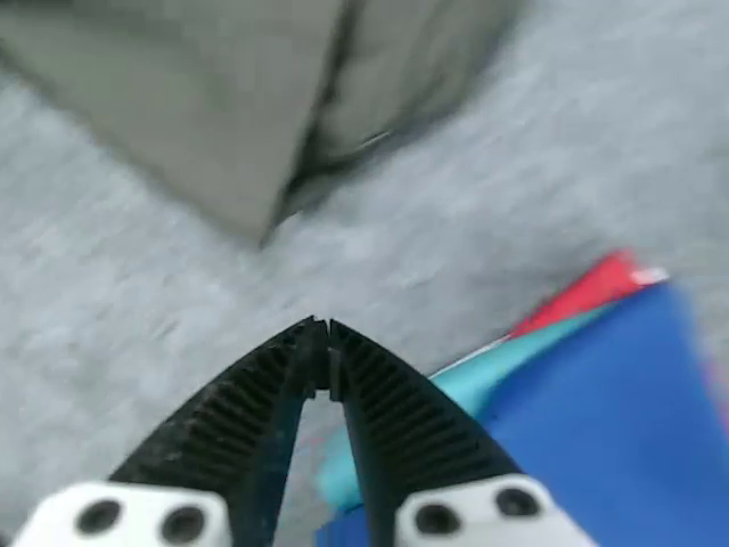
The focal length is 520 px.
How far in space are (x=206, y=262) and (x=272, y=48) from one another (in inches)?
3.16

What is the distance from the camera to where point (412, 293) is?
0.205 metres

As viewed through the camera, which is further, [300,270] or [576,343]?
[300,270]

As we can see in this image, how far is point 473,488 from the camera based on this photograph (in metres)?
0.079

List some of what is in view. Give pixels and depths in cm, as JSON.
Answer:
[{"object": "teal shirt", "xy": [501, 365], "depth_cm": 18.2}, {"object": "red shirt", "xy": [587, 291], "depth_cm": 19.0}]

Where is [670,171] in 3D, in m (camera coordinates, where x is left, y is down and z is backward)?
(-0.115, -0.035, -0.191)

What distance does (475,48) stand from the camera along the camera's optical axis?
17.1cm

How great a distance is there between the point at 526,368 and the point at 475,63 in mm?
103

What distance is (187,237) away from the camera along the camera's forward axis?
0.192 meters

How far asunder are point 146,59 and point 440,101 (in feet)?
0.320

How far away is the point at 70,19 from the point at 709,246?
0.243m

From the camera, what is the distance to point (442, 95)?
176mm

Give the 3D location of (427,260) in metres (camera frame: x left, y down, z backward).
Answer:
(-0.027, -0.002, -0.199)

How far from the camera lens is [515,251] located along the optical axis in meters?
0.200

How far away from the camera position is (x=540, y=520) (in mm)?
74

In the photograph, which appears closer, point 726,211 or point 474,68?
point 474,68

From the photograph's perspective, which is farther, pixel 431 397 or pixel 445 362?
pixel 445 362

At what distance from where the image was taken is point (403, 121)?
179mm
